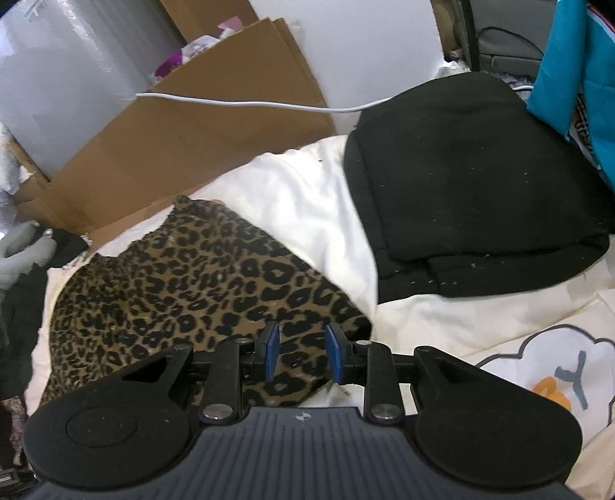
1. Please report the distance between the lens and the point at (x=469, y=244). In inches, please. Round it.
Approximately 7 inches
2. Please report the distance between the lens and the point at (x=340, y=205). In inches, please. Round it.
Approximately 12 inches
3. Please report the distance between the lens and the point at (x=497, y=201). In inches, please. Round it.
Approximately 8 inches
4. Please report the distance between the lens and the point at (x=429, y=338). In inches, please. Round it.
Approximately 8 inches
